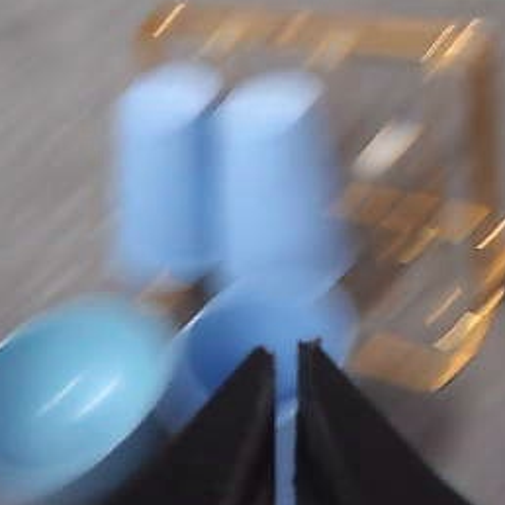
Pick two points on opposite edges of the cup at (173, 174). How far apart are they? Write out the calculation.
Real span: about 6.3 cm
Endpoints: (114, 173), (212, 176)
Span in pixels = sqrt((212 - 114)^2 + (176 - 173)^2) = 98 px
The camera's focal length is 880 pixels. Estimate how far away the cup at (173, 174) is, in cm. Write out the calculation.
Depth = focal length * real span / span in pixels = 880 * 6.3 / 98 = 56.6 cm
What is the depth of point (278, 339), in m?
0.442
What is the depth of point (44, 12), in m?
1.057
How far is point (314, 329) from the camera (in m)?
0.423
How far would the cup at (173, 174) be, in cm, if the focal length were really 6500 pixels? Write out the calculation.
Depth = focal length * real span / span in pixels = 6500 * 6.3 / 98 = 417.9 cm
